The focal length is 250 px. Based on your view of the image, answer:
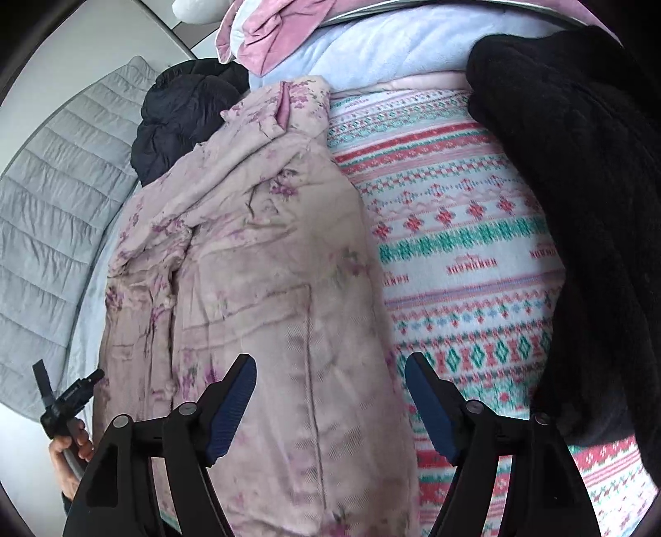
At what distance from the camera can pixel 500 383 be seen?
0.137 meters

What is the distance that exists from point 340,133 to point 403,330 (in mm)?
261

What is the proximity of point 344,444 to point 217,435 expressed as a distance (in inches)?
3.00

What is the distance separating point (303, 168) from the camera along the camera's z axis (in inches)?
8.64

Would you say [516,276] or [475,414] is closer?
[475,414]

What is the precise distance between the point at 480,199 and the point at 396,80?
0.224 meters

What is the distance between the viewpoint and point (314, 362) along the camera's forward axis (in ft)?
0.465

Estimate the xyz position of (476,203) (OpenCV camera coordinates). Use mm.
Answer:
(127, -71, 189)

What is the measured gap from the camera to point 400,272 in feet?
0.653

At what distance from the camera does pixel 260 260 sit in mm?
205

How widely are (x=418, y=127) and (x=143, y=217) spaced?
1.384 ft

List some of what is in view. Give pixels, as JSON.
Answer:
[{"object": "black fleece garment", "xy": [578, 174]}, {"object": "quilted grey headboard", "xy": [45, 215]}]

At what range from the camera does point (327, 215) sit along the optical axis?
0.623ft

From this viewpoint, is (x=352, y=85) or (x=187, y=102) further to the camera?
(x=187, y=102)

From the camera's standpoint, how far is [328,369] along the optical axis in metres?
0.136

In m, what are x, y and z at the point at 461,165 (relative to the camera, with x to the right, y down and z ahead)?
(0.127, -0.117, 0.206)

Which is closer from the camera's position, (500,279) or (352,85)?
(500,279)

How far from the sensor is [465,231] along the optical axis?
186mm
